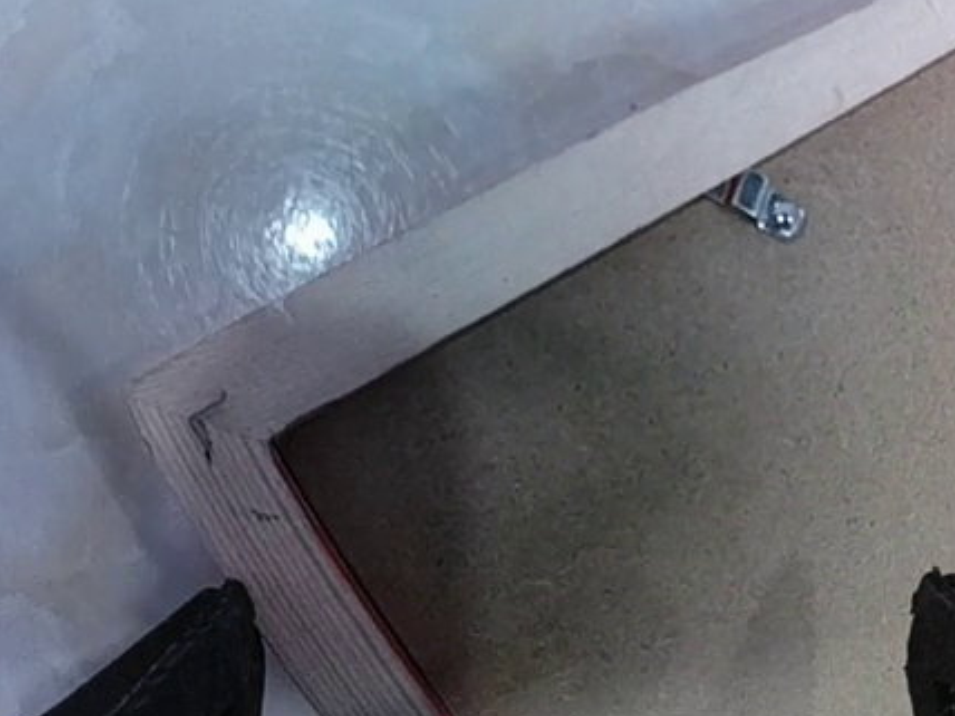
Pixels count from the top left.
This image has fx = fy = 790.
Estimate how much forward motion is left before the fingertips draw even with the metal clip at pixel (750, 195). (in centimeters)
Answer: 6.9 centimeters
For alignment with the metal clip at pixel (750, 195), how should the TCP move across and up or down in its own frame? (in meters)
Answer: 0.032 meters to the right, 0.033 meters up
